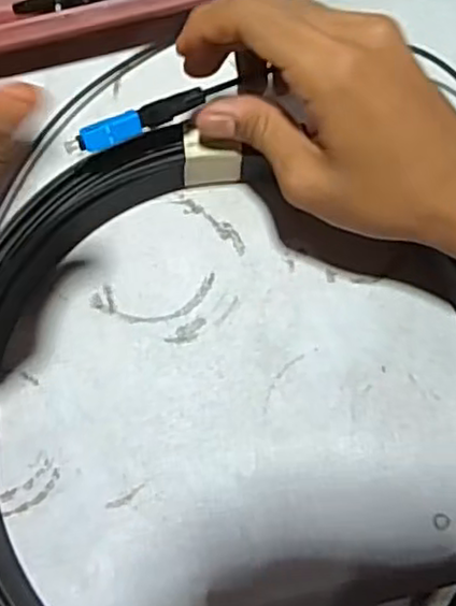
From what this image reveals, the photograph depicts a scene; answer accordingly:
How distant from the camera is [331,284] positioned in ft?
1.168

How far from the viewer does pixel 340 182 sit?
277 mm

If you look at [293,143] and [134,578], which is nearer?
[293,143]

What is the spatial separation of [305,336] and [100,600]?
5.73 inches

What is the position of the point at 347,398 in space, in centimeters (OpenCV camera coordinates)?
(5.5, 4.2, 34.5)

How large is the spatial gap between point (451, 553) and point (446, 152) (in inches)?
6.87

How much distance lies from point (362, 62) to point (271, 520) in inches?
7.84

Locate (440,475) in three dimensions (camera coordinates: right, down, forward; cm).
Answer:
(9.3, 7.5, 33.8)

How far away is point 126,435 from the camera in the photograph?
0.339 meters

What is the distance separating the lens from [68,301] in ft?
1.154

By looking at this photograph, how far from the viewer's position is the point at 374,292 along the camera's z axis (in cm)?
35.5

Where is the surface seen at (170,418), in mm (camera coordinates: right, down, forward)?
(-27, 52, 340)

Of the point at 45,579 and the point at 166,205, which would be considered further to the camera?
the point at 166,205

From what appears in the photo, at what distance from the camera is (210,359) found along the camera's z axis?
0.348 metres

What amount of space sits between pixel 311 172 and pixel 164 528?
168mm

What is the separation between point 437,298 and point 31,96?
0.229 meters

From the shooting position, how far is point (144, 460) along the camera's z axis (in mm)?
337

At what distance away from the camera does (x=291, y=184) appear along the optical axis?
0.288 metres

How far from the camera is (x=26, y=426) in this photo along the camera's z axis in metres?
0.338

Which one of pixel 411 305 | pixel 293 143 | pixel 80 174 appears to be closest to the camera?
pixel 293 143

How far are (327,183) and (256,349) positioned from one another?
101 millimetres

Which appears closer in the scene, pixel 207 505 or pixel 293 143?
pixel 293 143

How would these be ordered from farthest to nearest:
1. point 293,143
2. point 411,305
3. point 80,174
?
point 411,305
point 80,174
point 293,143
